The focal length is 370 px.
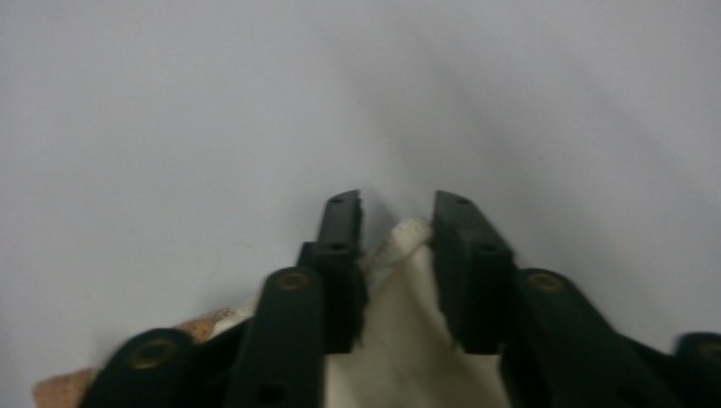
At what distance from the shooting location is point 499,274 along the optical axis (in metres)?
0.068

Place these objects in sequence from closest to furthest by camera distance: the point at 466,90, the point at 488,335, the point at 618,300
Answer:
1. the point at 488,335
2. the point at 618,300
3. the point at 466,90

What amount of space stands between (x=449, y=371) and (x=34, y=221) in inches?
5.15

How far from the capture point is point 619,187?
4.36 inches

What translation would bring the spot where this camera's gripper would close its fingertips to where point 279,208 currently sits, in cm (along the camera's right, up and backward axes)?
(-3.3, 0.5, -0.1)

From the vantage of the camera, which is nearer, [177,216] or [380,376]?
[380,376]

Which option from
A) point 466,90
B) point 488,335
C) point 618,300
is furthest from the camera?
point 466,90

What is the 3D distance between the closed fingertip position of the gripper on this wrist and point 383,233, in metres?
0.004

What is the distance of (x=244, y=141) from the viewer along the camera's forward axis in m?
0.120

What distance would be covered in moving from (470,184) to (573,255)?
0.116 ft

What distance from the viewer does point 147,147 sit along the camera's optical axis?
121 millimetres

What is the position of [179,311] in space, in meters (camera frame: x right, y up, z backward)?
(-0.052, -0.031, -0.106)

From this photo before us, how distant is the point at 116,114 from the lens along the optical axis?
125 mm

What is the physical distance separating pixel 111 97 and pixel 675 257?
18.5 centimetres

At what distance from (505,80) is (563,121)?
2.3cm

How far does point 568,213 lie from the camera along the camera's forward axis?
109 mm

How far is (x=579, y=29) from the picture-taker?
12.7cm

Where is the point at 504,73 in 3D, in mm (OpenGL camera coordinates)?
(48, 44, -124)

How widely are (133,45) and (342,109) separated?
3.21 inches

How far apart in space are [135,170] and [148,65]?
1.58 inches

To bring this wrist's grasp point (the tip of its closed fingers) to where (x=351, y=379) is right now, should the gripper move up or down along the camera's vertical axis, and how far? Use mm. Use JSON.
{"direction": "down", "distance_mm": 32}

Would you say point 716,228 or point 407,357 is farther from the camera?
point 716,228

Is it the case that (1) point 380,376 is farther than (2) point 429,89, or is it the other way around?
(2) point 429,89

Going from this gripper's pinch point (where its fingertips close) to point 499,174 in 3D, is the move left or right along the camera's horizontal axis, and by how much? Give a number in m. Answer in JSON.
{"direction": "right", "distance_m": 0.034}

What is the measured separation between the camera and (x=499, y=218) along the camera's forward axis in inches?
4.32

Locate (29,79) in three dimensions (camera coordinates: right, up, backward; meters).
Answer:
(-0.117, 0.044, -0.131)

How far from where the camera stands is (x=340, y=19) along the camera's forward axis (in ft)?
0.435
